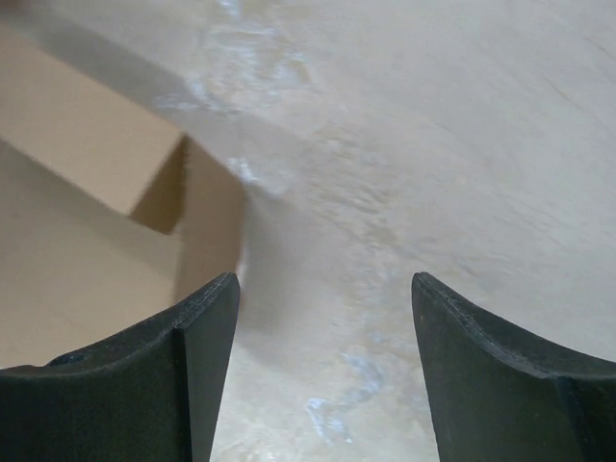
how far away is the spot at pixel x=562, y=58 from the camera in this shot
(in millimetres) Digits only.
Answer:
283
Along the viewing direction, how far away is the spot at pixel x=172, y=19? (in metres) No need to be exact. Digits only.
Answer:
0.32
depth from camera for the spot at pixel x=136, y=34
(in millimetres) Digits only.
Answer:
322
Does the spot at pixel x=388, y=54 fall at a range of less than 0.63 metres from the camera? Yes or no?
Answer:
Yes
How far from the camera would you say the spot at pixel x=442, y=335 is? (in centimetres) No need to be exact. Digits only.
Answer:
11
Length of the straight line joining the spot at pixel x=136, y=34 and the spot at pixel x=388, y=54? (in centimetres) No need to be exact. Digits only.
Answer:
19
